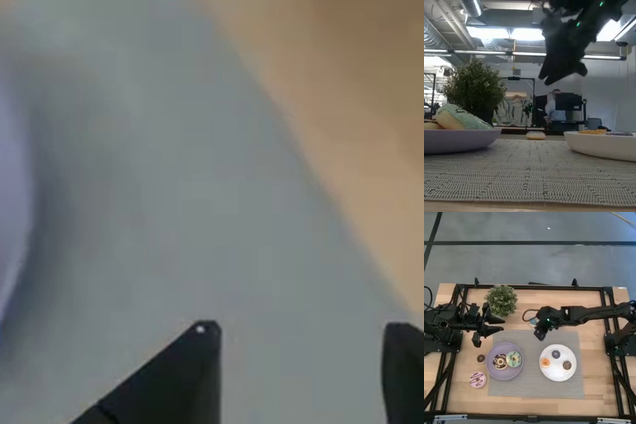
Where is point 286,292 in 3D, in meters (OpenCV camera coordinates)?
(0.027, 0.030, 0.241)

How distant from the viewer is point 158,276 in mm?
256

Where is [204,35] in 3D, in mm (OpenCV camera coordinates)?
(-3, -74, 287)

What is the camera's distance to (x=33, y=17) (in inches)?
12.40

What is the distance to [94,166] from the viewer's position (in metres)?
0.280

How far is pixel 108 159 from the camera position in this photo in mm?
279

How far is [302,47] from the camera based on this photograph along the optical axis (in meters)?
0.272

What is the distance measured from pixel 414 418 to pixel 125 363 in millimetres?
173

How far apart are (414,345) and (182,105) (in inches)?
7.86

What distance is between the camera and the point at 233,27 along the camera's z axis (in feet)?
0.932

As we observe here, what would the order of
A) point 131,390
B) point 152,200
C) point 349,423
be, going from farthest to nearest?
point 152,200
point 349,423
point 131,390

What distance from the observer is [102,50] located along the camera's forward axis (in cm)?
29.8

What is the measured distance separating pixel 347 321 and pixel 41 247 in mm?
127

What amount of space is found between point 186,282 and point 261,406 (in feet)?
0.180

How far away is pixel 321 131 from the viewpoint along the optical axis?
258 millimetres

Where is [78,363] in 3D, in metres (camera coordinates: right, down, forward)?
(-0.051, 0.058, 0.253)

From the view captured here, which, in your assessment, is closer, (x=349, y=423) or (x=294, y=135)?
(x=349, y=423)

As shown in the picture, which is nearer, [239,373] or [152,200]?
[239,373]

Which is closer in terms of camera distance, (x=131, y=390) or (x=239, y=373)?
(x=131, y=390)

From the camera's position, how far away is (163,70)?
28.6 centimetres

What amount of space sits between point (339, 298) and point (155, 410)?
0.559 ft

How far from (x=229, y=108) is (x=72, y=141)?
0.226ft

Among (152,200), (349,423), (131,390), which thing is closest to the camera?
(131,390)
